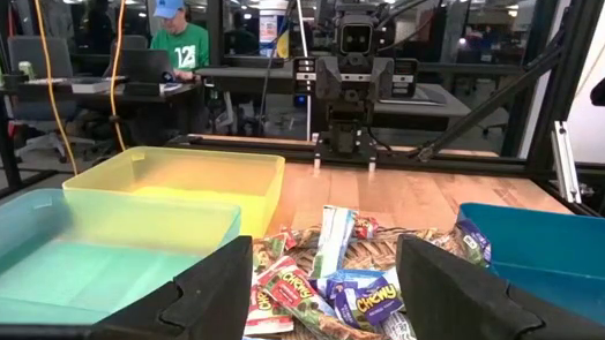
Report the depth value at the surface at (146, 163). Tell me briefly.
Around 609 millimeters.
Report the depth value at the surface at (342, 74). Tell me briefly.
Around 580 millimeters.
Report the depth value at the surface at (181, 85). Tell me briefly.
Around 2295 millimeters.
Report the depth value at the surface at (380, 326). Tell me briefly.
Around 294 millimeters.
Report the depth value at the surface at (386, 106). Tell me briefly.
Around 1063 millimeters.
